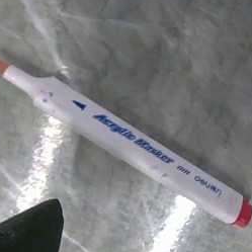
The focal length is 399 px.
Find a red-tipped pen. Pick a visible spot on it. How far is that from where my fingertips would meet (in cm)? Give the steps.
Where the fingertips would meet: pixel (171, 213), depth ≈ 14.9 cm
Red-tipped pen: pixel (119, 139), depth ≈ 14.5 cm
Forward = object depth - fingertip depth = 14.5 - 14.9 = -0.4 cm
Right of the fingertips ≈ -1.9 cm
Down from the fingertips ≈ -2.7 cm
Straight-line distance = sqrt(forward^2 + right^2 + down^2) = sqrt((-0.4)^2 + (-1.9)^2 + (-2.7)^2) = 3.3 cm
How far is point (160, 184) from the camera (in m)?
0.163
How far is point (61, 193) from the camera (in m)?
0.164
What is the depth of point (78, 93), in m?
0.143
